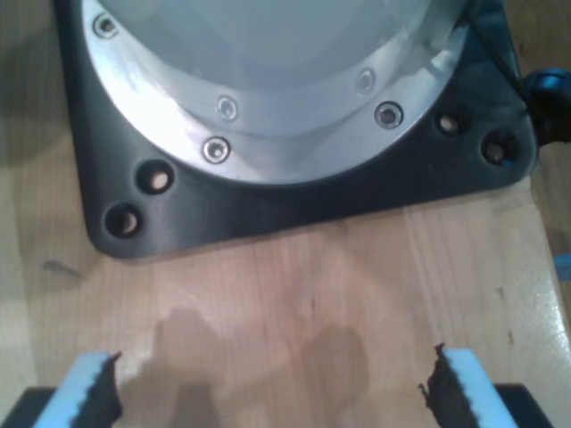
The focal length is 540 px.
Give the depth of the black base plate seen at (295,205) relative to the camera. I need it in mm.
164 mm from the camera.

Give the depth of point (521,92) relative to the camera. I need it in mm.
172 mm from the camera.

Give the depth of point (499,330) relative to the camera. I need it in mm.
172 mm from the camera.

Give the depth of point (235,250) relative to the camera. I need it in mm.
179 mm from the camera.

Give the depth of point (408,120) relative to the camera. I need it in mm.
159 mm from the camera.

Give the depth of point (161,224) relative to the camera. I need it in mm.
177 mm from the camera.

